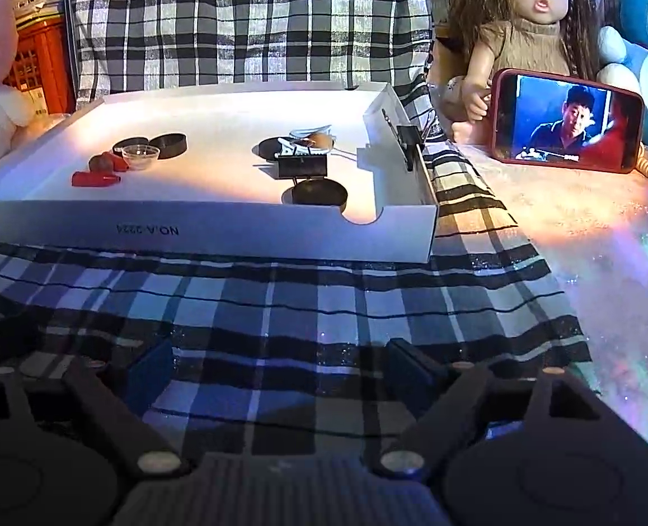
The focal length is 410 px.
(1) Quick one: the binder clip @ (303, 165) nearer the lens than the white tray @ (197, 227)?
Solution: no
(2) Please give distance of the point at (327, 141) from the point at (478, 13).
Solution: Close to 21.4 cm.
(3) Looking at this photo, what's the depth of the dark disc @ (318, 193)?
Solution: It's 25.7 cm away.
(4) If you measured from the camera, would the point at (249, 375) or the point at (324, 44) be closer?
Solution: The point at (249, 375).
